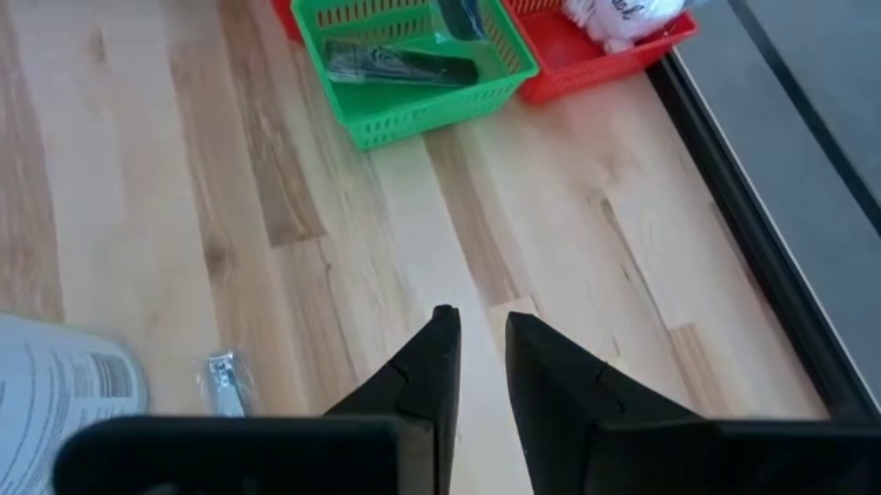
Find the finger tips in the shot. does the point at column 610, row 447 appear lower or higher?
Lower.
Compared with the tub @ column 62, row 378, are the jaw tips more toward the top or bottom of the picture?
Top.
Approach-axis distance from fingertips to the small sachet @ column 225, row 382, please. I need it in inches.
5.4 in.
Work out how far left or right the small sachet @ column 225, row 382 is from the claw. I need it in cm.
14.7 cm to the left.
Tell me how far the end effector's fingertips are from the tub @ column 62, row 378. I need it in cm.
20.6 cm.
